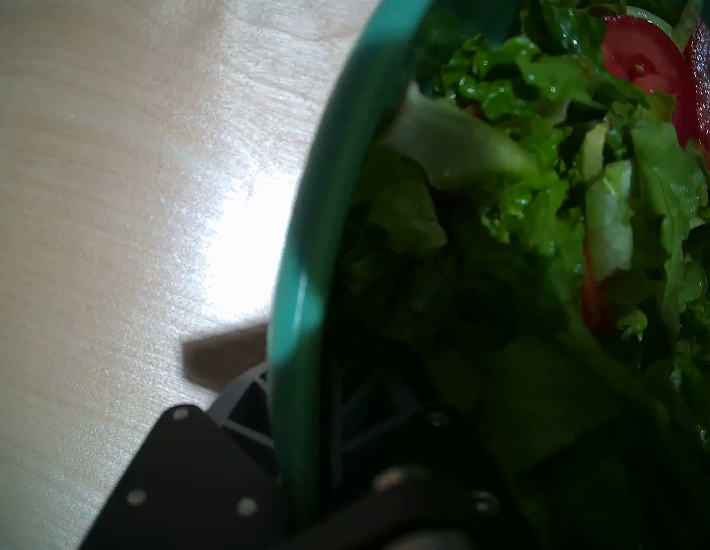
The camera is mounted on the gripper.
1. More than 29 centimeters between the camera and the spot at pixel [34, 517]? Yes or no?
No
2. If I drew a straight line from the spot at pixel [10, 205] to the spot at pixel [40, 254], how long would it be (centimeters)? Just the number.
2.8
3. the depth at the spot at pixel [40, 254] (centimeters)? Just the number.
11.4
